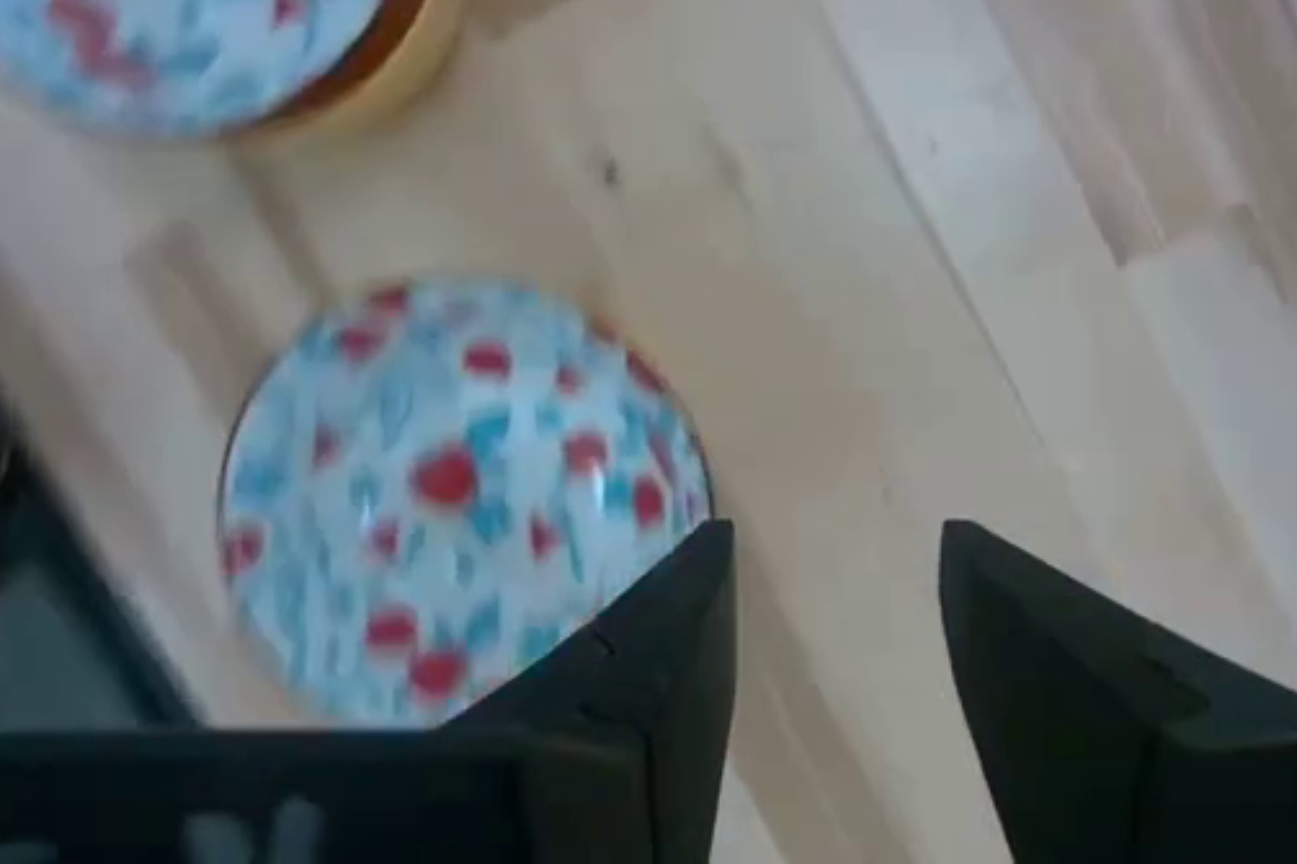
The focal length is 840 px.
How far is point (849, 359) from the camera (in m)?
0.255
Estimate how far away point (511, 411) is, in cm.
24.1
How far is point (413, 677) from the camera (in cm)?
21.9
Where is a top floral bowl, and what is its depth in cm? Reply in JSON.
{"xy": [465, 481], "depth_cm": 24.4}
